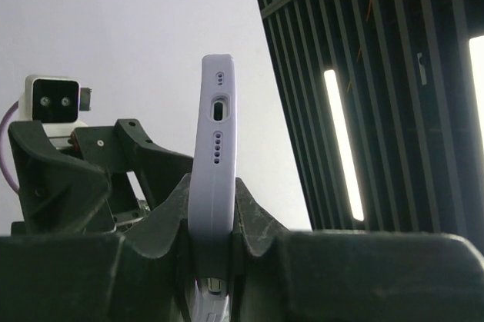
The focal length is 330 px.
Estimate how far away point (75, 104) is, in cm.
31.8
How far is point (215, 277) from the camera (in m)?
0.098
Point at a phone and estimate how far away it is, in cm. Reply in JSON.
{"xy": [210, 217], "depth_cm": 9.1}
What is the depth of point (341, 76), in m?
2.392
